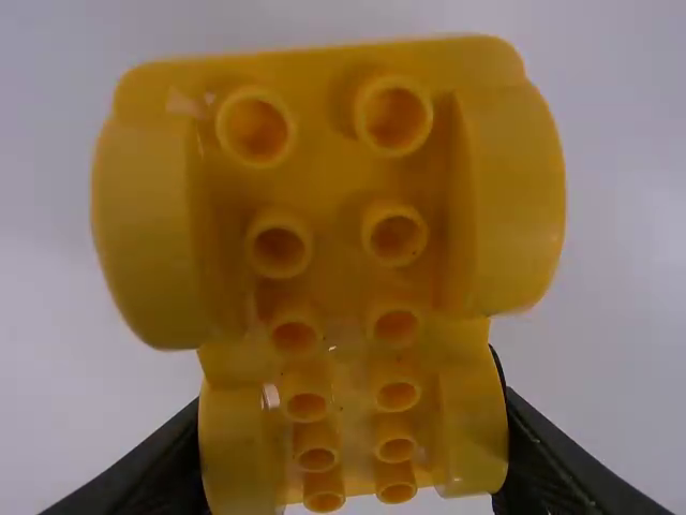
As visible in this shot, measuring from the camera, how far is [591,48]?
113mm

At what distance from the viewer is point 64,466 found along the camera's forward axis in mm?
194

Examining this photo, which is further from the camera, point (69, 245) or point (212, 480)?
point (69, 245)

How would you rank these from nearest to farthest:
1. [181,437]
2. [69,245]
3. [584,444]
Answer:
[181,437] < [69,245] < [584,444]

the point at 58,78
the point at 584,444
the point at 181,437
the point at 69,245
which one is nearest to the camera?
the point at 181,437

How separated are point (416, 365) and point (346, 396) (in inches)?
0.58

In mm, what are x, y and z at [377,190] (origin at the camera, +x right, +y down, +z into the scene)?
(4, -10, 61)

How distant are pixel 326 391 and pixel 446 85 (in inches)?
2.15

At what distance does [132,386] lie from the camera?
171 millimetres

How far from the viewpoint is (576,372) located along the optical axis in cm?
16.0

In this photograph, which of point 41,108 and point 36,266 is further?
point 36,266

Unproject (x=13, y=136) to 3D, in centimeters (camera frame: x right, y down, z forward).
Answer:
(-10.5, -3.9, 12.9)

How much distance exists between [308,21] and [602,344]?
148 millimetres

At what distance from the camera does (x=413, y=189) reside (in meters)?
0.061

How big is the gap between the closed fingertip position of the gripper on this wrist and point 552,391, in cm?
10.6

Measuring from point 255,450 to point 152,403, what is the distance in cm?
12.2

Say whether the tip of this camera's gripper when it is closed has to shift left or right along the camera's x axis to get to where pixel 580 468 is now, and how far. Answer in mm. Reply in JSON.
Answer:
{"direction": "right", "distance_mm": 33}

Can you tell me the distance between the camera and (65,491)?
20.2cm

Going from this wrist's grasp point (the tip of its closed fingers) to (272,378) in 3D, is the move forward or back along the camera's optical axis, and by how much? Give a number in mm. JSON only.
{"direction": "back", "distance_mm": 18}

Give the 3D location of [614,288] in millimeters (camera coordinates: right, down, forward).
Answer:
(91, 9, 143)

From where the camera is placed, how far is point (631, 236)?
0.135 metres

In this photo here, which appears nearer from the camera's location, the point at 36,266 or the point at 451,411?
the point at 451,411

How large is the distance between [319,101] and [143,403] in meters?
0.166

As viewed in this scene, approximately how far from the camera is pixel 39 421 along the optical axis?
0.182 metres

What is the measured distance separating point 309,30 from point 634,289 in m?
0.134

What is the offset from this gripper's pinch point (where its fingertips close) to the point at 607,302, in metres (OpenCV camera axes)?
(0.089, -0.020, 0.051)

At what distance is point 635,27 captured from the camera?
0.110m
